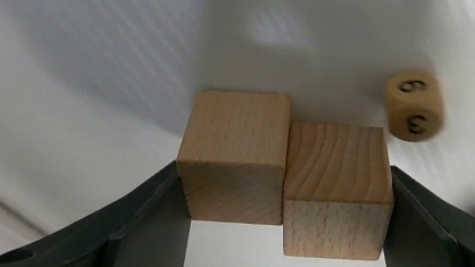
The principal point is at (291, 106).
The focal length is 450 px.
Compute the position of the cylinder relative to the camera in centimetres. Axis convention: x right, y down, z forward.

(3.4, 0.1, 12.1)

